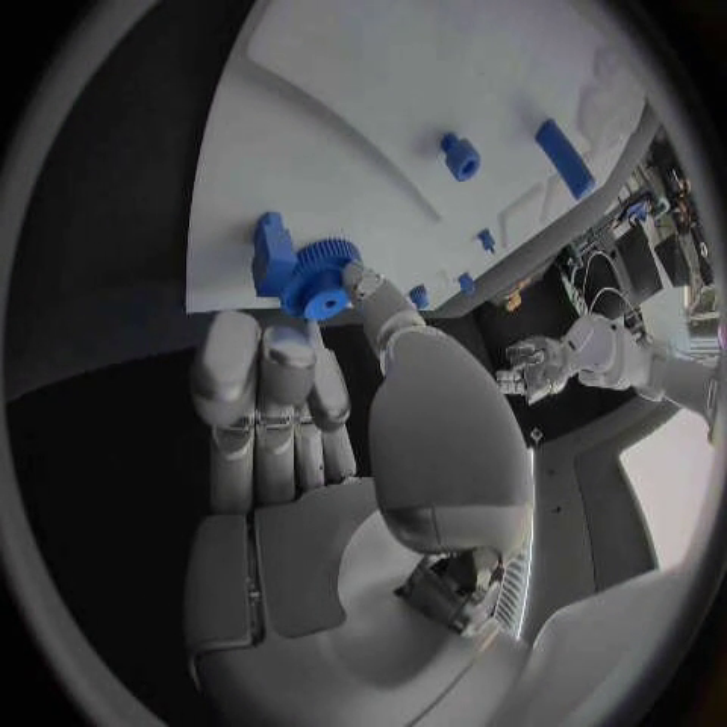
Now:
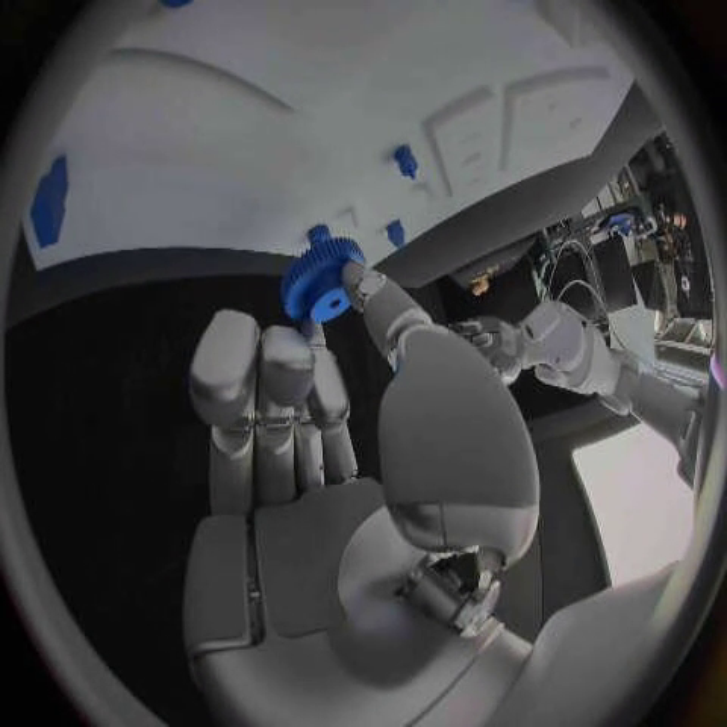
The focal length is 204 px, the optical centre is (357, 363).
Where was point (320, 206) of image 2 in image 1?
[425, 273]
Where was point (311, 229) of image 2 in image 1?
[413, 288]
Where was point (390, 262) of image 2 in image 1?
[449, 301]
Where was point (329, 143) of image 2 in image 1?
[447, 235]
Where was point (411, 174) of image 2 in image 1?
[491, 250]
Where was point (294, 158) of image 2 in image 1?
[425, 245]
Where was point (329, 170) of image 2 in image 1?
[440, 250]
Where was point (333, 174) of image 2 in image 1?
[441, 252]
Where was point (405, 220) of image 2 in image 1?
[471, 271]
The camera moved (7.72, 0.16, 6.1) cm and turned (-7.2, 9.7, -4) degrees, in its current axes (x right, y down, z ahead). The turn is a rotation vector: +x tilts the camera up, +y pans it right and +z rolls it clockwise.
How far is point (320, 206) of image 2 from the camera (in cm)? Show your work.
In image 1: (425, 273)
Lens distortion: too large to triangulate
Depth ≈ 15.1 cm
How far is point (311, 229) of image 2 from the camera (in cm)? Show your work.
In image 1: (413, 288)
Lens distortion: too large to triangulate
Depth ≈ 17.3 cm
